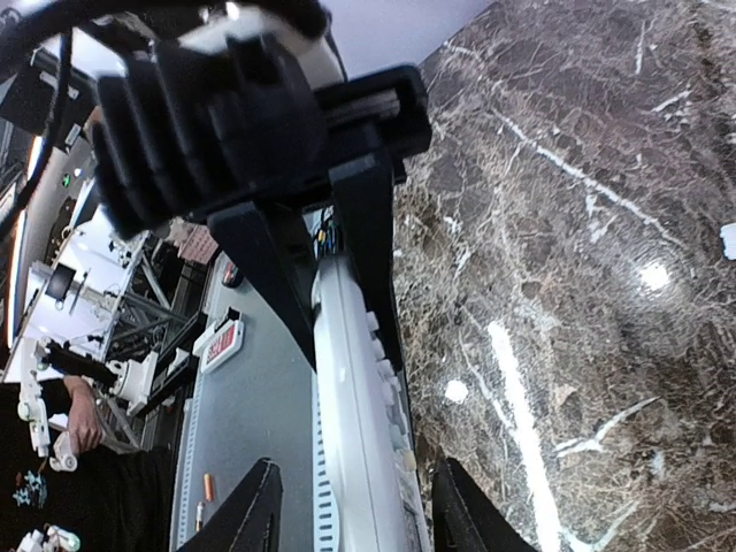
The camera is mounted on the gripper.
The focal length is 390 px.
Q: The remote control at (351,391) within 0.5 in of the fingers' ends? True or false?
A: false
